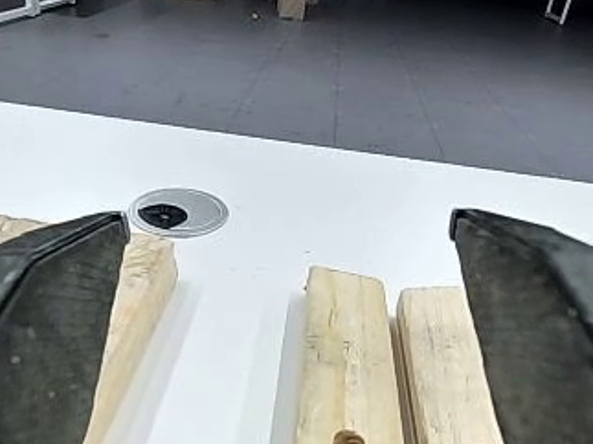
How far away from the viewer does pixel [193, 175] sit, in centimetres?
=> Somewhere near 38.2 cm.
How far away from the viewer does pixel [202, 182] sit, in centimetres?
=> Somewhere near 37.6 cm.
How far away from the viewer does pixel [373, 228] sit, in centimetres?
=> Somewhere near 35.0 cm.
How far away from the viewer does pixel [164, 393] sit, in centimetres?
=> Somewhere near 22.1 cm.
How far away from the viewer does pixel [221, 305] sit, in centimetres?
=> Somewhere near 27.0 cm.
